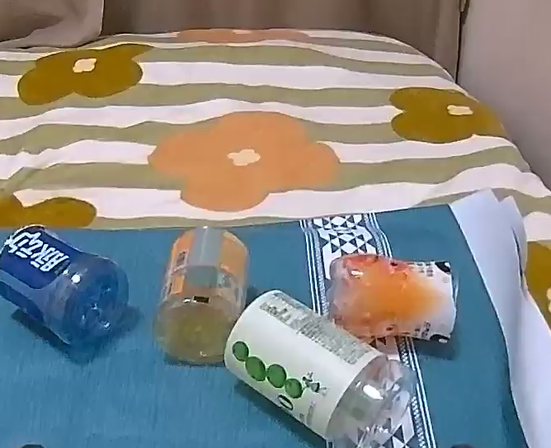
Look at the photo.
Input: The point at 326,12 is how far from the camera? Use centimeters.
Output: 155.2 centimeters
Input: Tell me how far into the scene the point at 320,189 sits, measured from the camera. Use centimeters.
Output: 90.8 centimeters
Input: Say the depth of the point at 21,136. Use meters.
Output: 1.033 meters
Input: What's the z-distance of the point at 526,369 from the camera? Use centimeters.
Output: 36.1 centimeters
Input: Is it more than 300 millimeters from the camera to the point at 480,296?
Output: yes
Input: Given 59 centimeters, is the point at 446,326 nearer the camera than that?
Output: yes
